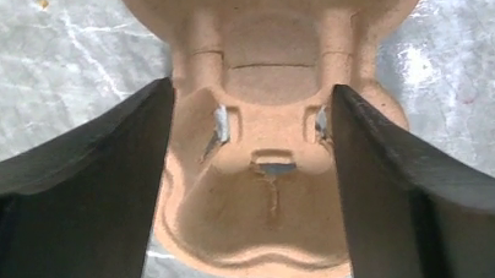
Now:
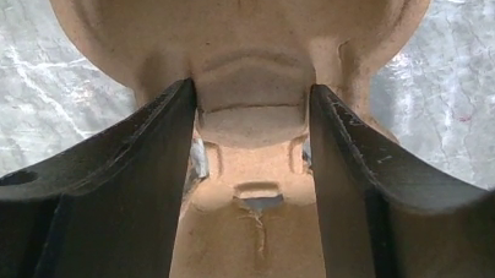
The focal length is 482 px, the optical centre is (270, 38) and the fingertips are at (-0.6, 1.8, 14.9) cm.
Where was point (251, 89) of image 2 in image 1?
[272, 49]
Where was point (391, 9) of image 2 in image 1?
out of view
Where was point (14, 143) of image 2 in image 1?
[59, 99]
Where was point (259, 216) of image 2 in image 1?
[273, 180]
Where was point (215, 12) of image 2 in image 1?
out of view
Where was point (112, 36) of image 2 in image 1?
out of view
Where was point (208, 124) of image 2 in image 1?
[233, 79]
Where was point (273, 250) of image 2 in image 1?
[285, 210]
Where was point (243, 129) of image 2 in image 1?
[263, 85]
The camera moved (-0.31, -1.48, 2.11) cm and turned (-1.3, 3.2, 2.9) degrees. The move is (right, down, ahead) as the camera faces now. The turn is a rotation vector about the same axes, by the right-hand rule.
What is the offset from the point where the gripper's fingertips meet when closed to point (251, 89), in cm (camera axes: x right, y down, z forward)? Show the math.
Match in image 1: (272, 49)
Lens distortion: small
With the camera's turn undone = (272, 49) rotated by (1.3, -3.2, -2.9) degrees = (245, 39)
Parallax in y = 39 - 89 = -50 px
Pixels from centre = 39 - 38 = 1 px
Depth = (focal length * move down - pixels from centre * move ahead) / parallax = (482 * (-1.48) - 1 * 2.11) / (-50) = (-713.36 - 2.11) / (-50) = -715.47 / (-50) = 14.3 cm
Right of the camera = (x - centre x) * depth / focal length = (251 - 270) * 14.3 / 482 = -0.6 cm
Down from the camera = (y - centre y) * depth / focal length = (89 - 38) * 14.3 / 482 = 1.5 cm
From the fingertips = (right, down, depth) - fingertips = (-0.6, 1.5, 14.3) - (-0.6, 1.8, 14.9) = (0.0, -0.3, -0.6) cm
Would the fingertips close on that exact spot? yes
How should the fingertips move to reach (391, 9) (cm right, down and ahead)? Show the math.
Match in image 1: out of view, so can't triangulate
Depth by eye ~ 13.1 cm
Right of the camera = (x - centre x) * depth / focal length = (391 - 270) * 13.1 / 482 = 3.3 cm
Down from the camera = (y - centre y) * depth / focal length = (9 - 38) * 13.1 / 482 = -0.8 cm
From the fingertips = (right, down, depth) - fingertips = (3.3, -0.8, 13.1) - (-0.6, 1.8, 14.9) = (3.9, -2.6, -1.8) cm
Would the fingertips close on that exact spot? no
